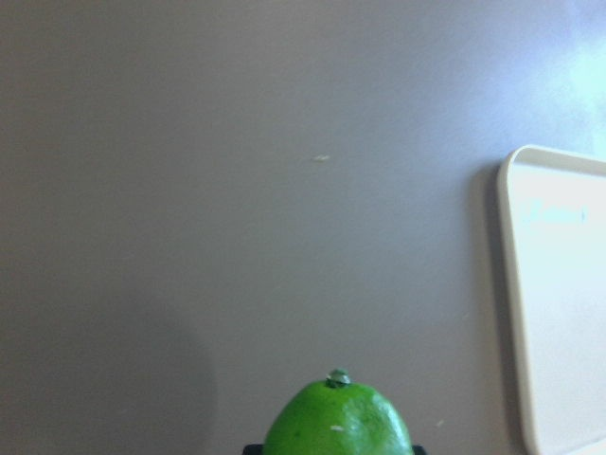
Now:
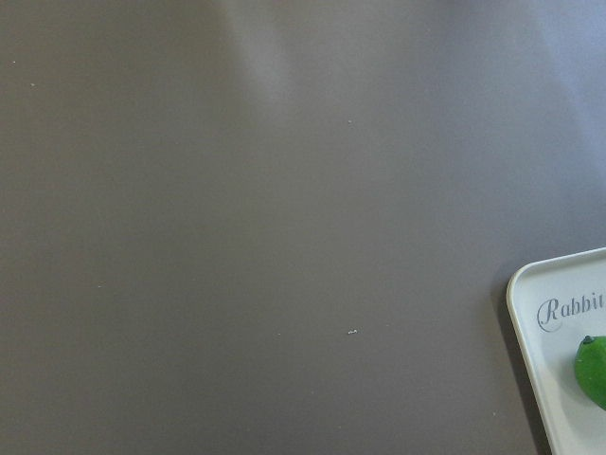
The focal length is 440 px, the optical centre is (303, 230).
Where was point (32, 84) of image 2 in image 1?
out of view
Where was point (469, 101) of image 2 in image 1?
out of view
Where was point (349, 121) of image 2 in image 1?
out of view
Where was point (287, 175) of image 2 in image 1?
out of view
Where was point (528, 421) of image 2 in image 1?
[499, 340]
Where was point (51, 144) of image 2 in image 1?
out of view
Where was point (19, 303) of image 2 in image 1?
out of view
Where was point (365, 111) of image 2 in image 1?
out of view
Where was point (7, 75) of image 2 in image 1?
out of view
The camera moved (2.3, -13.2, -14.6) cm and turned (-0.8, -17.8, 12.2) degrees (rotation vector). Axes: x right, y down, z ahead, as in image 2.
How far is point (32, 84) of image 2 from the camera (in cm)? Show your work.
Match in image 1: out of view, so can't triangulate
Depth by eye ≈ 37.9 cm
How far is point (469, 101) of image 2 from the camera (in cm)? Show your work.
Match in image 1: out of view, so can't triangulate
Depth by eye ≈ 44.3 cm
